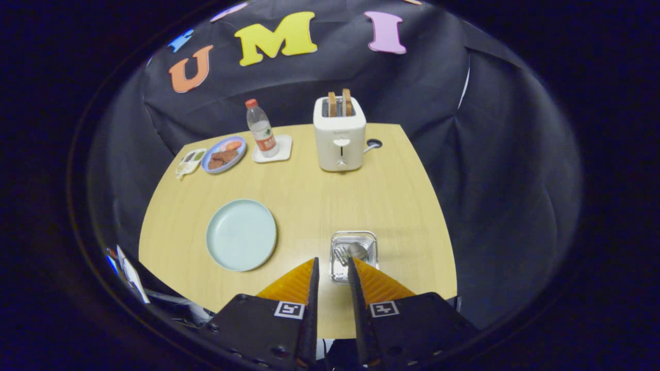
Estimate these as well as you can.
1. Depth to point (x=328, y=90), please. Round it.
60 cm
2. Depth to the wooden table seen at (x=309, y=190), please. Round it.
44 cm
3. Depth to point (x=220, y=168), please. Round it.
47 cm
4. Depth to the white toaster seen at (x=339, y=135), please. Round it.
36 cm
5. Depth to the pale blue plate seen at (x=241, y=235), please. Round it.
35 cm
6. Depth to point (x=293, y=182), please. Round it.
46 cm
